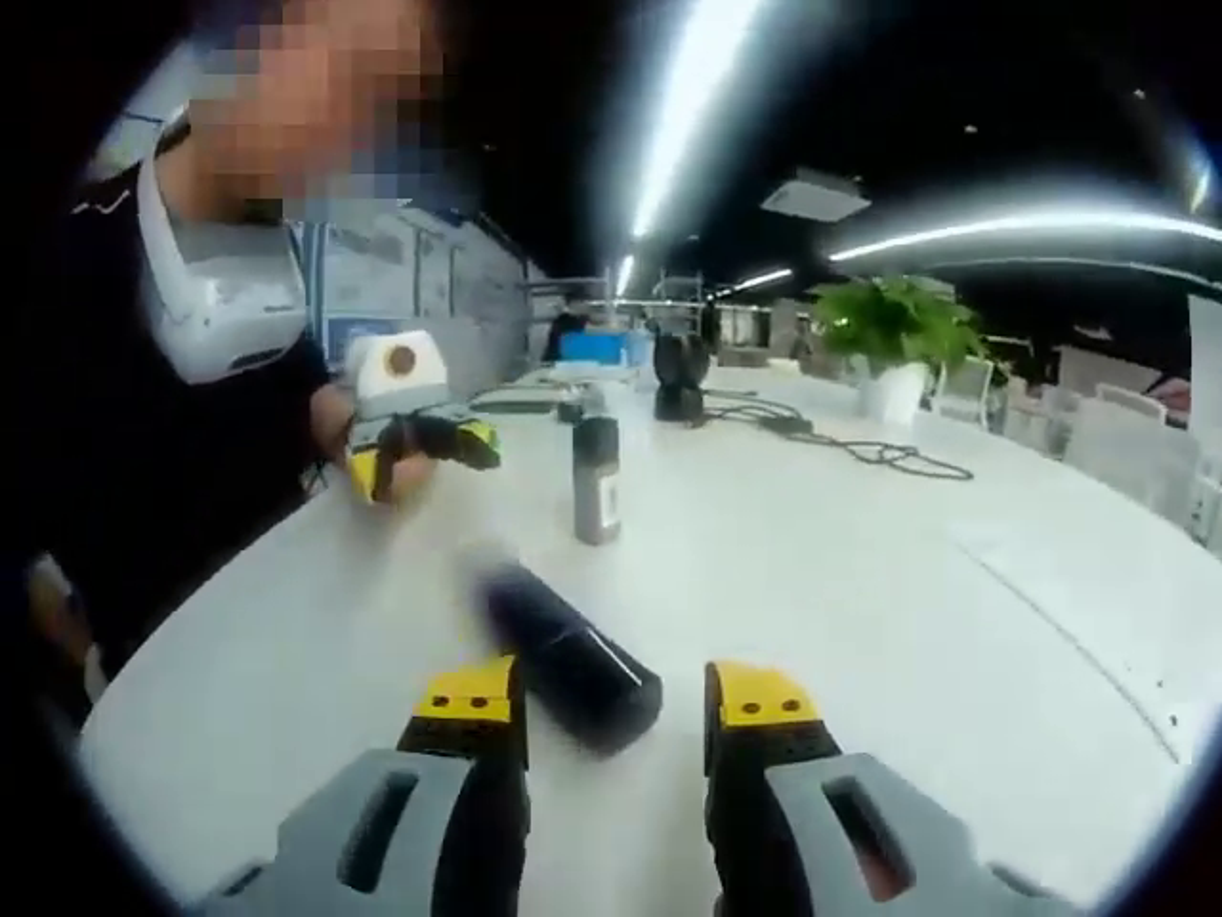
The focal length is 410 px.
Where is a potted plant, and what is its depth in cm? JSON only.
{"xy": [902, 329], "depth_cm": 58.1}
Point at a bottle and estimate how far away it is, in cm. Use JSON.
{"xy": [596, 438], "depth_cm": 23.3}
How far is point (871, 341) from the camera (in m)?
0.643
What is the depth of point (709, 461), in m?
0.438
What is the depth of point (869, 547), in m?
0.248
